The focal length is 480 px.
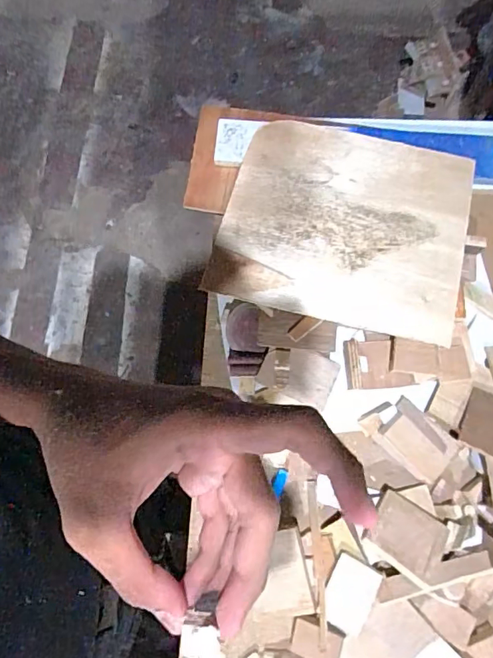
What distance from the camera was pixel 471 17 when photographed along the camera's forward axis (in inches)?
67.24

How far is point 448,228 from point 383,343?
0.630 ft

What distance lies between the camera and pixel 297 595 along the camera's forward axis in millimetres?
584

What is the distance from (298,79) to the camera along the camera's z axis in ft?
5.790

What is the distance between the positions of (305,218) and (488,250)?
28.7 cm

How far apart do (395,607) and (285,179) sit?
1.923ft

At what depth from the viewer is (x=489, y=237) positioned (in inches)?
28.66

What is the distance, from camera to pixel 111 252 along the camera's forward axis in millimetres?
1581

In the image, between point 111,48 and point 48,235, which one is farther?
point 111,48

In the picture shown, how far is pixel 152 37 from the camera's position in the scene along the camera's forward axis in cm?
176.2

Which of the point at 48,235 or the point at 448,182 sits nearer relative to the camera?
the point at 448,182

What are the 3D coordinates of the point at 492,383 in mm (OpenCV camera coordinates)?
(341, 76, 664)

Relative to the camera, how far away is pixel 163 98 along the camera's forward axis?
1.714m

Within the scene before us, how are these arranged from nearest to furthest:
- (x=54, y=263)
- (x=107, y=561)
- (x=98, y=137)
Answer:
(x=107, y=561), (x=54, y=263), (x=98, y=137)

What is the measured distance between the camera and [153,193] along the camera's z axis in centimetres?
160.9

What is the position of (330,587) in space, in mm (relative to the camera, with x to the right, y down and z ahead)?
(103, 316, 586)

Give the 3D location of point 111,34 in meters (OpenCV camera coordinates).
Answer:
(-0.496, -1.079, 1.758)

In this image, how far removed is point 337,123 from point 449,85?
1062 mm

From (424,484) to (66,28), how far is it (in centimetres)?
196.7

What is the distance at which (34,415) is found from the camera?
0.777 ft

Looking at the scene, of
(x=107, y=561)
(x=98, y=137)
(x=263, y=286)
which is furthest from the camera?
(x=98, y=137)

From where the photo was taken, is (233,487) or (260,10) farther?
(260,10)

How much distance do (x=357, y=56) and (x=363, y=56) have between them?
23 mm
